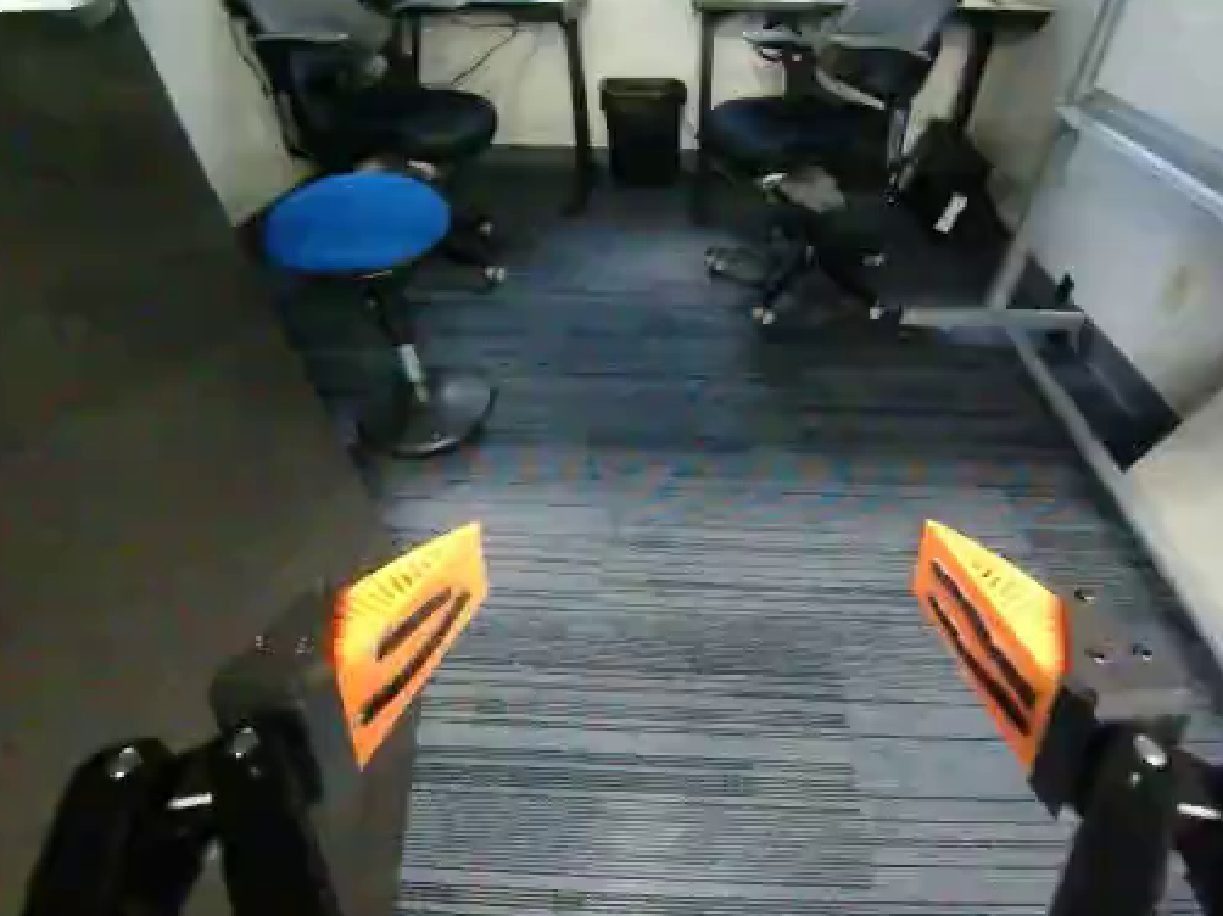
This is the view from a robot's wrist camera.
true width of the bin at (641, 108) (feet) = 1.0
the bin at (641, 108) or the blue stool at (359, 225) farther away = bin
